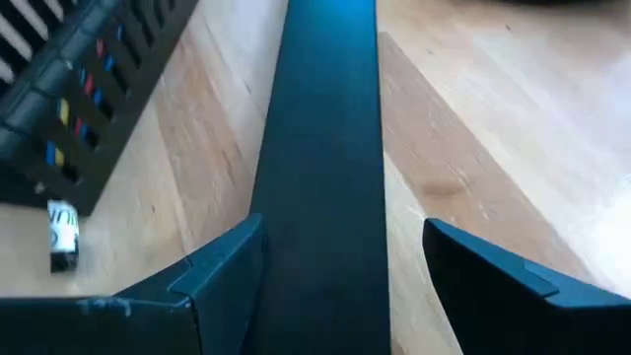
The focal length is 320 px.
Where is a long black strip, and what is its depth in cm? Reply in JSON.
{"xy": [320, 315], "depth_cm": 9.6}
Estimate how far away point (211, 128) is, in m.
0.140
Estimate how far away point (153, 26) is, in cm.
14.4
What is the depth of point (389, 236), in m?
0.122
